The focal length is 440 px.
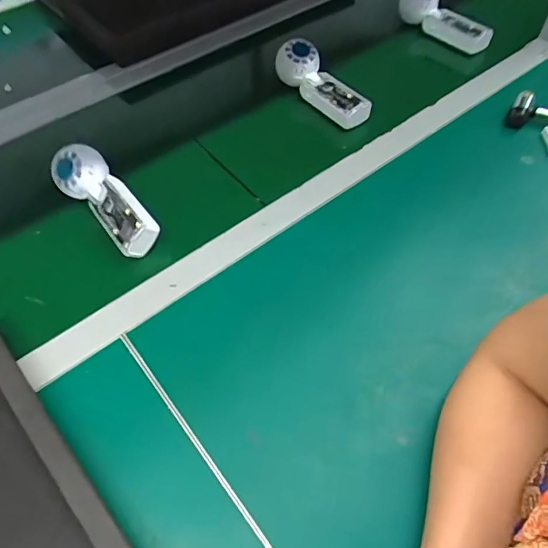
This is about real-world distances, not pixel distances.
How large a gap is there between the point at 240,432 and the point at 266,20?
0.781 meters

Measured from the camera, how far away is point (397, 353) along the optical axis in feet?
1.402

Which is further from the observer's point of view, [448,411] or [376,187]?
[376,187]

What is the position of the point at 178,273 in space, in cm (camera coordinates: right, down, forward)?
(-10.2, -0.1, 47.0)

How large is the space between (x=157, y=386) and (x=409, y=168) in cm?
40.0

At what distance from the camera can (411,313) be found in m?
0.458

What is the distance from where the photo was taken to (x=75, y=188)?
1.720 feet

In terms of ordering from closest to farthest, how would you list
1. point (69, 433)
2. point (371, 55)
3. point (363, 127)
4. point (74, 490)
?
point (74, 490), point (69, 433), point (363, 127), point (371, 55)

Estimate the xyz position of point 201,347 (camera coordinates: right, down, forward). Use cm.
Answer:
(-7.0, 7.0, 42.8)

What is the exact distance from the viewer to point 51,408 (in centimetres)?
39.5

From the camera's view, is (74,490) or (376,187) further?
(376,187)

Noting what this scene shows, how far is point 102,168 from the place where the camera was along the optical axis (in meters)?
0.527

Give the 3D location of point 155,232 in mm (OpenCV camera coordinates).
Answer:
(-131, -45, 485)

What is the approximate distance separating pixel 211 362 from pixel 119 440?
0.102 metres

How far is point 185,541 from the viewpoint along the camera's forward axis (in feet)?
1.110

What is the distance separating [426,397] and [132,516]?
256 millimetres

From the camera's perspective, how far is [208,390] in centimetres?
40.4

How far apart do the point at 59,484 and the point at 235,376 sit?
0.532 ft

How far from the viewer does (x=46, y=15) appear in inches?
36.69

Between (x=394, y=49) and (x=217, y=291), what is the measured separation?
59.3cm

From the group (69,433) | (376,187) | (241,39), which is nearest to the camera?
(69,433)

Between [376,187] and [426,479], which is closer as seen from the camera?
[426,479]

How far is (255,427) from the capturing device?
38.9 cm
